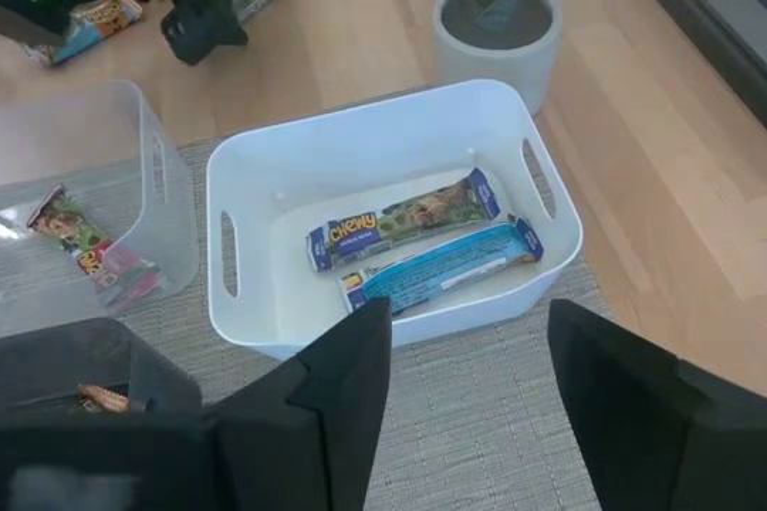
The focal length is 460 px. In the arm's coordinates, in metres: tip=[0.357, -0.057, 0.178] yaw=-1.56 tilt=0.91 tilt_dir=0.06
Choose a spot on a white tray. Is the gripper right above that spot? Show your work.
White tray: at (301, 172)
Going straight down, the gripper lands at: (466, 451)
Error right in the image ≈ -0.107 m
Error up in the image ≈ 0.175 m
Image right, in the arm's axes = (cos(yaw), sin(yaw)) = (cos(-1.56), sin(-1.56)) = (0.011, -1.000)
Image up, in the arm's axes = (-sin(yaw), cos(yaw)) = (1.000, 0.011)
Move = error right * image right + error up * image up = -0.107 * (0.011, -1.000) + 0.175 * (1.000, 0.011) = (0.174, 0.109) m
Target = tip + move = (0.357, -0.057) + (0.174, 0.109) = (0.531, 0.052) m
Length of the move = sqrt(0.174^2 + 0.109^2) = 0.205 m
Lined up (within 0.02 m)? 0.205 >= 0.02, so no
